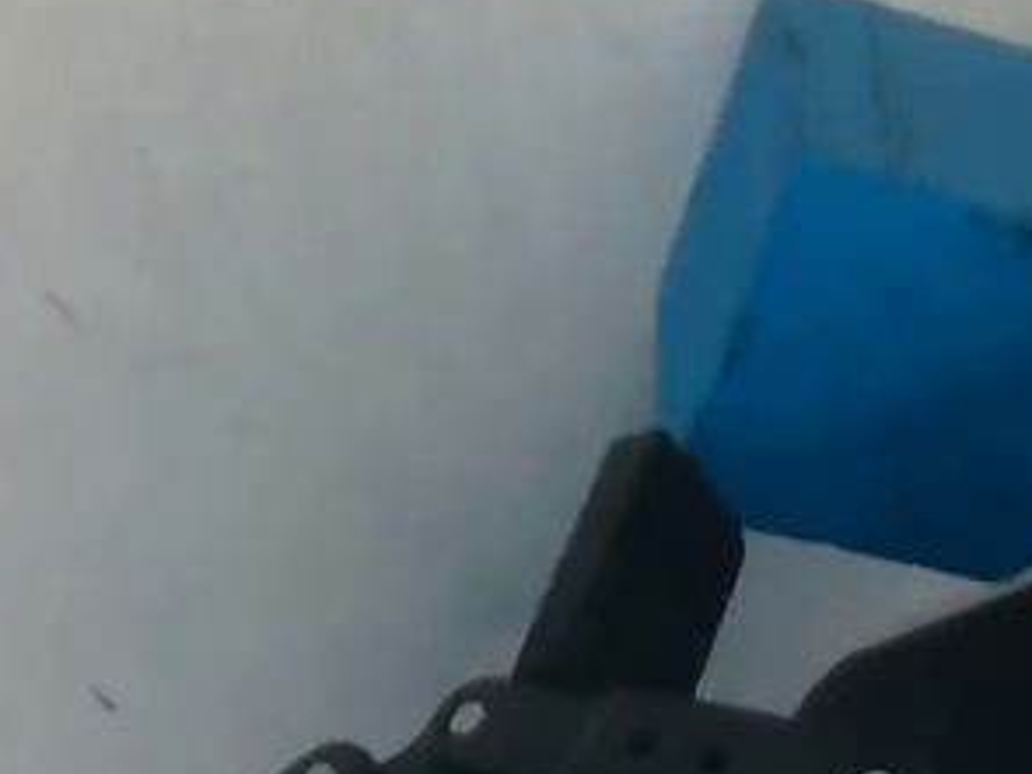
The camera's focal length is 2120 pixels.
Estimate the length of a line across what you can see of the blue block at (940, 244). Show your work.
Real span ≈ 6.6 cm
Edge pixels: (841, 545), (1007, 46)
Apparent span = √((1007 − 841)² + (545 − 46)²) = 526 px
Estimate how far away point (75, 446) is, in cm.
30.4
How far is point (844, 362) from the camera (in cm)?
24.5
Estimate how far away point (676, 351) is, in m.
0.266
